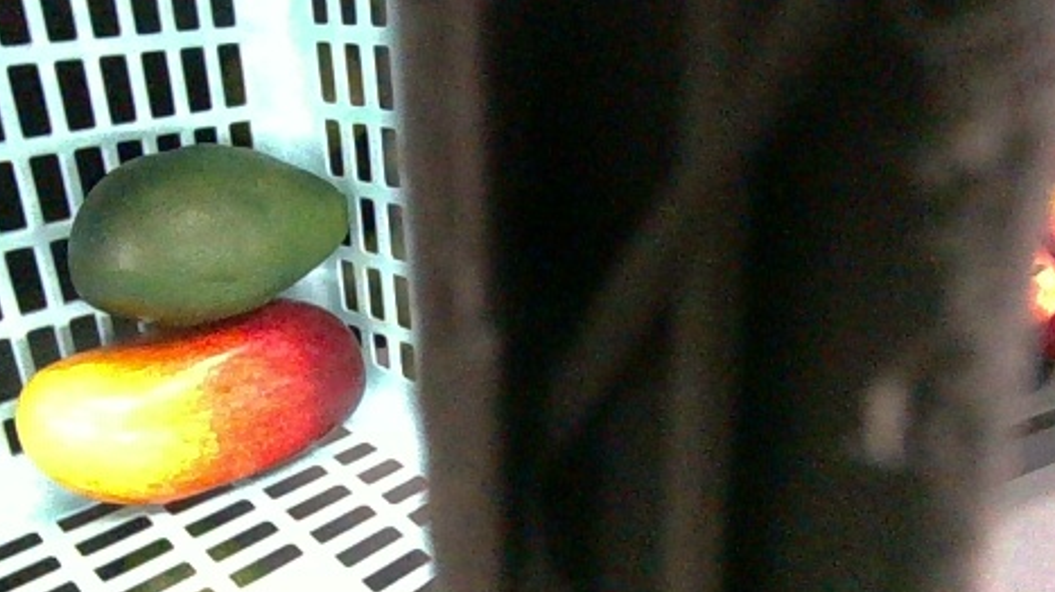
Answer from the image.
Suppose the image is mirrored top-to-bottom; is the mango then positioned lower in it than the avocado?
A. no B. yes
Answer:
A
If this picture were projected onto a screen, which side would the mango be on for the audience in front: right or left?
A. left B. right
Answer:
A
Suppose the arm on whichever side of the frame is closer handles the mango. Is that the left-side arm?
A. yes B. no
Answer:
A
